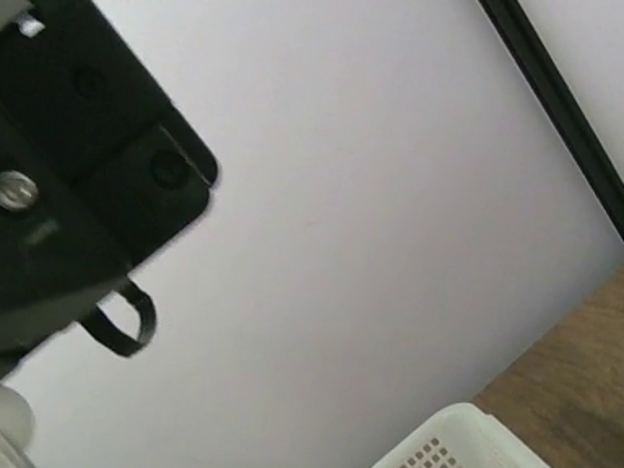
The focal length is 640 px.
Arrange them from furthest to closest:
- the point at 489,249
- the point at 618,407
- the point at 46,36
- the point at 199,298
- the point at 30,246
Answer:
the point at 489,249
the point at 199,298
the point at 618,407
the point at 46,36
the point at 30,246

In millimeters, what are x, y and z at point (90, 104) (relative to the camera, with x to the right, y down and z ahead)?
(-45, -26, 137)

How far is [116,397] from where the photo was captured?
2.555ft

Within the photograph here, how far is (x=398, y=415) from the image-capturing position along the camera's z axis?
85.7 cm

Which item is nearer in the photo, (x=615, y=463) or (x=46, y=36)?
(x=46, y=36)

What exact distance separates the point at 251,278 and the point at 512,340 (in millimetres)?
382

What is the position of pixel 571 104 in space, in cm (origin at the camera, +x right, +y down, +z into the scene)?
(33.1, -16.5, 80.1)

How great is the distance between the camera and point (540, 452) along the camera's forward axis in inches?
25.24

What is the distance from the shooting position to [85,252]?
0.387 feet

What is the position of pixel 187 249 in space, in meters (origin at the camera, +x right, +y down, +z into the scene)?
(-0.146, 0.020, 0.767)

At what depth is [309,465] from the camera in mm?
842

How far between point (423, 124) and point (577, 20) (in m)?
0.209

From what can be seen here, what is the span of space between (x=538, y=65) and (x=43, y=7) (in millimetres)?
750

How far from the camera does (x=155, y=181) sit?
136mm

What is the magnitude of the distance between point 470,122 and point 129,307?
47.9cm

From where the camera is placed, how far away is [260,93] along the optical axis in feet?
2.474

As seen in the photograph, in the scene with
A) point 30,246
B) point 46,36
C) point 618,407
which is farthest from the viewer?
point 618,407

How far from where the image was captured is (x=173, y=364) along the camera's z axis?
30.90 inches

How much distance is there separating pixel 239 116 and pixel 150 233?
63.4cm

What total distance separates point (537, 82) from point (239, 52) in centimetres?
36.7

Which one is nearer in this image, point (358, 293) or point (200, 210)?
point (200, 210)

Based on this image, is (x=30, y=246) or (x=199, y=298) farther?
(x=199, y=298)

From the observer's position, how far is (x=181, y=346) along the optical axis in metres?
0.783
